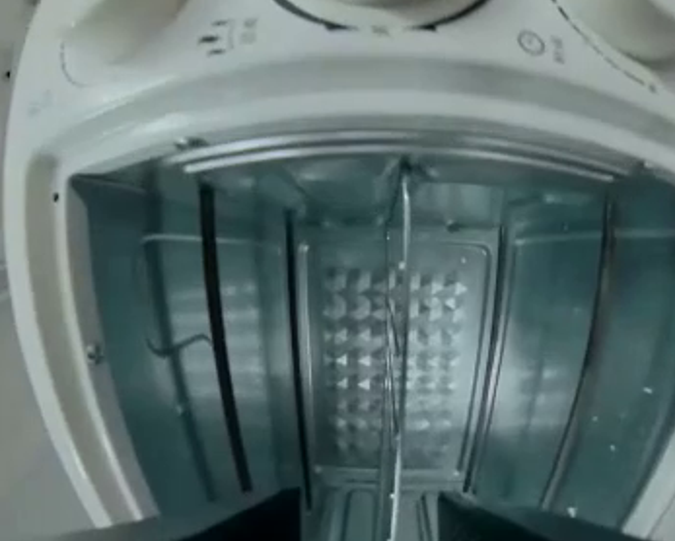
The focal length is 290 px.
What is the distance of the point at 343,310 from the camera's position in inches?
12.60

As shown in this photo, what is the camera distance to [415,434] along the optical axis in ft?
1.022

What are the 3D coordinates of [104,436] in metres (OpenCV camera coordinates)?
(-0.105, 0.064, 0.097)

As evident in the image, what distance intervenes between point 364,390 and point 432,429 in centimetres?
10.1

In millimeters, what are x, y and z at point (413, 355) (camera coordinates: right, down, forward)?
(85, 93, 312)

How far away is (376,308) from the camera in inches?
12.41

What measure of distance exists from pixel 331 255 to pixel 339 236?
0.022m

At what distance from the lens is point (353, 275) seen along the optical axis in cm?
31.7

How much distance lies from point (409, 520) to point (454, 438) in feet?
0.381

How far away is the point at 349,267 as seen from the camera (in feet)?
1.040

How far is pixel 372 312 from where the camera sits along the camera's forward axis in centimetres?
31.6

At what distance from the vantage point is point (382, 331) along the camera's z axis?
315 millimetres

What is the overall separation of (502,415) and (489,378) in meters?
0.045

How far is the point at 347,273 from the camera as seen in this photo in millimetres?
318
